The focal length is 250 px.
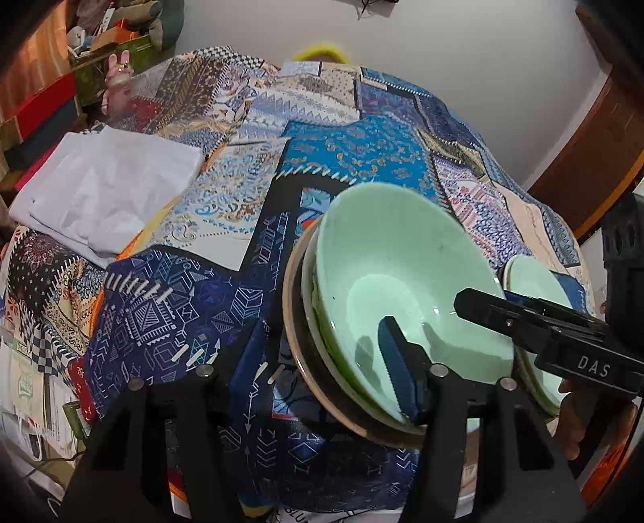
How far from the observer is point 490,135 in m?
1.42

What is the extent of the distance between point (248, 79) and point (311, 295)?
0.75m

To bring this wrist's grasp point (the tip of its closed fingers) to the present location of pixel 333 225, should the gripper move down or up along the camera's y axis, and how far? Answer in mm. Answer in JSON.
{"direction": "up", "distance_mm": 52}

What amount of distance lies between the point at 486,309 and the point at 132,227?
45.9cm

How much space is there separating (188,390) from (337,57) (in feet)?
5.11

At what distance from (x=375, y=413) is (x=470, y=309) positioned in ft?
0.28

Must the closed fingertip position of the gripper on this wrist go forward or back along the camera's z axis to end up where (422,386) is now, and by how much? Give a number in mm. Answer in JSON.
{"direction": "back", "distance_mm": 62}

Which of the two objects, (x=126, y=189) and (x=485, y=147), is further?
(x=485, y=147)

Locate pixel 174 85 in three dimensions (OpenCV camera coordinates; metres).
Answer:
(-0.436, -0.517, 0.494)

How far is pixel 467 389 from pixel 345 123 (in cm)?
52.3

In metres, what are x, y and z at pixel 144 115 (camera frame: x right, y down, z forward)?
(-0.499, -0.405, 0.469)

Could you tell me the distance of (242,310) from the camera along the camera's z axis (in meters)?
0.15

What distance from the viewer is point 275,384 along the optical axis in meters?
0.12

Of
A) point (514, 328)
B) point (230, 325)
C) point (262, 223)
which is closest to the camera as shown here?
point (514, 328)

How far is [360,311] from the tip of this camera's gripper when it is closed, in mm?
27

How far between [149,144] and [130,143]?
0.171ft

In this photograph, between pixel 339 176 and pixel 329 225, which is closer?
pixel 329 225

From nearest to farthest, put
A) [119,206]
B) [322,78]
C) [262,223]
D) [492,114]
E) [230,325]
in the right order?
[230,325]
[262,223]
[119,206]
[322,78]
[492,114]

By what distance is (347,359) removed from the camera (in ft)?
0.27

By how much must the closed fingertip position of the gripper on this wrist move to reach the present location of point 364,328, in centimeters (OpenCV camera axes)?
(2.5, 0.5, 1.0)

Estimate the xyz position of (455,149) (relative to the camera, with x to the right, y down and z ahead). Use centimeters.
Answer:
(32.9, -27.4, 50.4)

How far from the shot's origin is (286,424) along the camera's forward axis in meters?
0.11

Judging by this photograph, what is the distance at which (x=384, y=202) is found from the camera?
0.15m

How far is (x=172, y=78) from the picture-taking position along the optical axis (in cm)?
48.1

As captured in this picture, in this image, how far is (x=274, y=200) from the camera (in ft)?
0.73

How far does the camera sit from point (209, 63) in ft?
1.70

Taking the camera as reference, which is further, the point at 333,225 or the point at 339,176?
the point at 339,176
